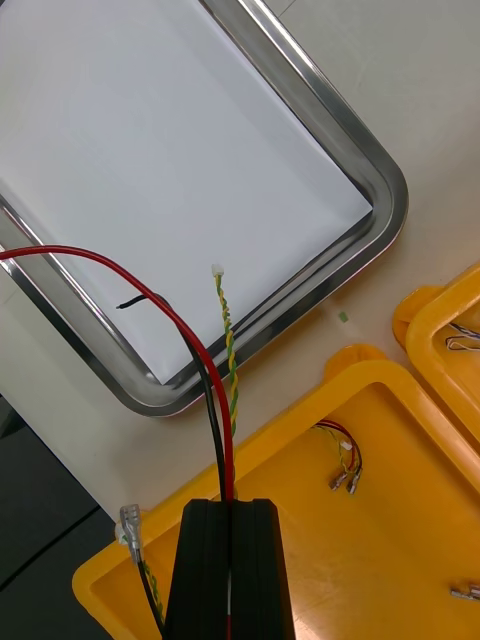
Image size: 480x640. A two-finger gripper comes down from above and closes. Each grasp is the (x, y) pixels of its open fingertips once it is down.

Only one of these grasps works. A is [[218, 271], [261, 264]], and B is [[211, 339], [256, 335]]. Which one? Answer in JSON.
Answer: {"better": "B", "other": "misses"}

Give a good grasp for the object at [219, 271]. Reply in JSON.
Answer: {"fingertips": [[204, 342], [256, 321]]}

